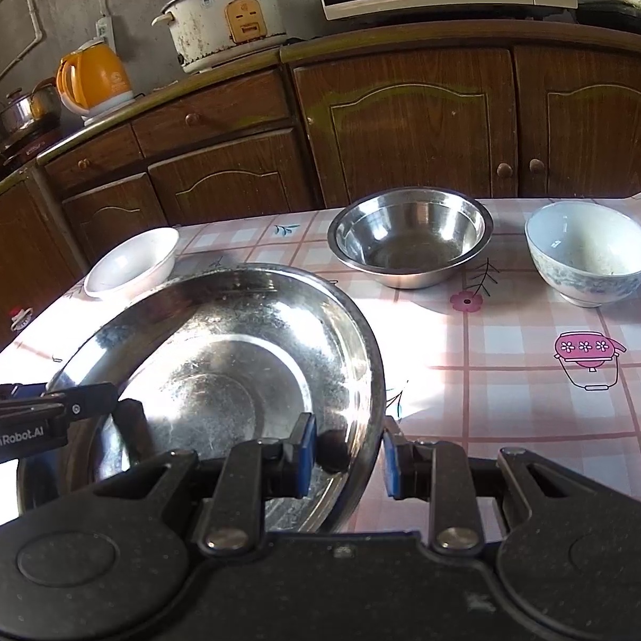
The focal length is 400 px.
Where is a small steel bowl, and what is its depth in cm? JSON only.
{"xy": [410, 236], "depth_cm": 44.0}
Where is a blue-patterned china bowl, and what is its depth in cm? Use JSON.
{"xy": [590, 257], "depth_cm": 34.9}
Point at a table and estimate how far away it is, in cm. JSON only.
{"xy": [606, 408], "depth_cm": 24.7}
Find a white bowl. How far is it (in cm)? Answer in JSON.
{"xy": [131, 261], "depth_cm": 52.8}
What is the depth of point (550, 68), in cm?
47.0
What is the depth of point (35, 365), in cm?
43.1
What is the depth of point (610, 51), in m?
0.41
